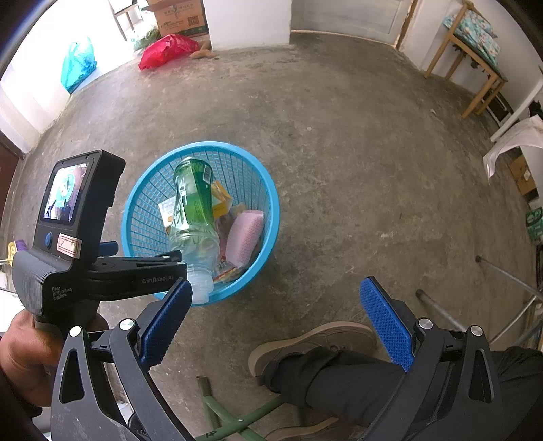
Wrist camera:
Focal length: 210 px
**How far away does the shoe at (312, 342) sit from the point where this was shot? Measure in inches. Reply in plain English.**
The shoe at (312, 342) lies at roughly 15.0 in from the camera.

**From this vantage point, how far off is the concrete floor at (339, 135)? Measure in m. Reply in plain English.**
From where the picture was taken, the concrete floor at (339, 135) is about 0.596 m away.

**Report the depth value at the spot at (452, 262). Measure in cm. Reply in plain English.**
The distance between the lens and the spot at (452, 262) is 46.8 cm.

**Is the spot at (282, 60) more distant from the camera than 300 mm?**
yes

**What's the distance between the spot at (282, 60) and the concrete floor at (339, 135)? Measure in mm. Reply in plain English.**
Measured in 3D, the distance from the spot at (282, 60) to the concrete floor at (339, 135) is 532 mm.

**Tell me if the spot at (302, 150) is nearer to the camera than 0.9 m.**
yes

